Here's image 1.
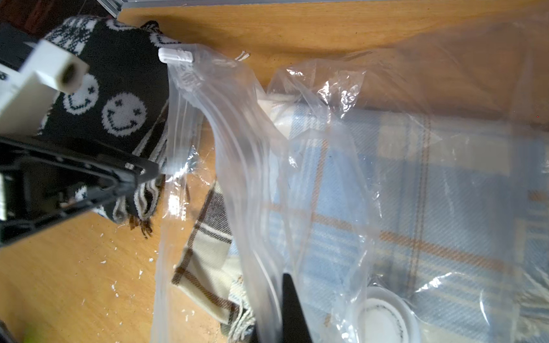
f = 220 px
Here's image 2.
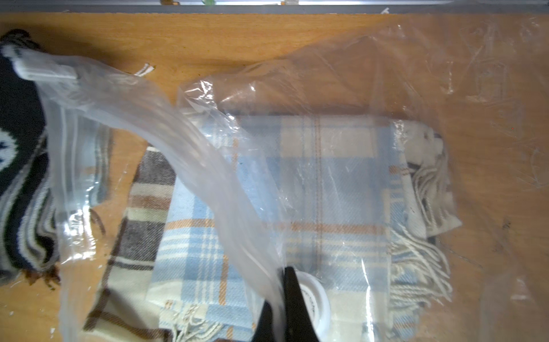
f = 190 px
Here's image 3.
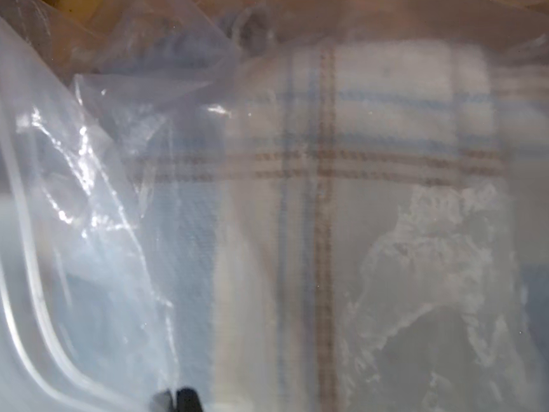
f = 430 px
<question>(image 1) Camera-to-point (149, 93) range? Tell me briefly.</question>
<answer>It's roughly 0.314m from the lens.</answer>
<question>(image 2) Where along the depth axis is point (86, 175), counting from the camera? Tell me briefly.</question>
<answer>The camera is 0.282m from point (86, 175).</answer>
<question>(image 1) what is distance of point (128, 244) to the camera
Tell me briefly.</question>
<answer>Point (128, 244) sits about 0.367m away.</answer>
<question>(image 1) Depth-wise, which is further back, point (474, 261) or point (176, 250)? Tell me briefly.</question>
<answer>Point (176, 250), by depth.</answer>
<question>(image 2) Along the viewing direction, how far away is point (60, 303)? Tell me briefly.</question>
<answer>0.261m, roughly.</answer>
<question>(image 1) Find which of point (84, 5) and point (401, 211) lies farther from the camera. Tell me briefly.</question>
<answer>Point (84, 5).</answer>
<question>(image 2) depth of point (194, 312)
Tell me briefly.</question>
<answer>I'd say 0.187m.</answer>
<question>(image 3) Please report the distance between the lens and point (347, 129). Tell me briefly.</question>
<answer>0.175m from the camera.</answer>
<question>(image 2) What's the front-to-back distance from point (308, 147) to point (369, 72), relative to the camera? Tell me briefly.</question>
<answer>0.070m, approximately.</answer>
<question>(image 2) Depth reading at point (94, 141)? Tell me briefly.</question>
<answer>The camera is 0.290m from point (94, 141).</answer>
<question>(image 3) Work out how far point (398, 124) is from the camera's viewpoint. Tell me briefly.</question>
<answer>The camera is 0.179m from point (398, 124).</answer>
